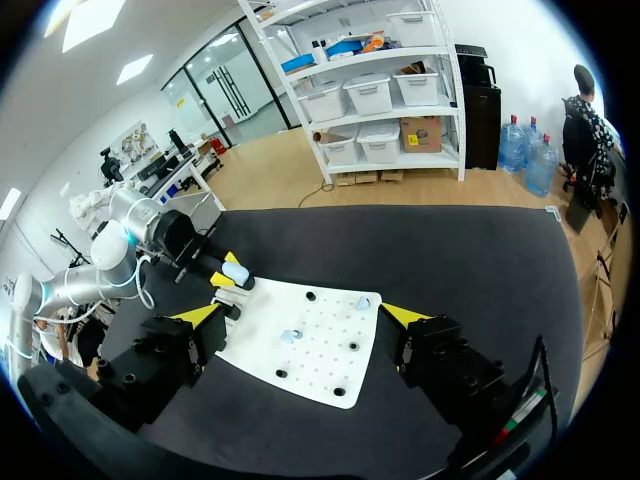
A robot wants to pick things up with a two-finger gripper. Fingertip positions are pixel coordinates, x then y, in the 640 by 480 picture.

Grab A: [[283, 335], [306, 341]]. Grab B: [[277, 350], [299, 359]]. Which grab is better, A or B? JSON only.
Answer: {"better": "A", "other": "misses"}

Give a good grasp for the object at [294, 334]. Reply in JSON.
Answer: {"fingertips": [[292, 317], [296, 362]]}

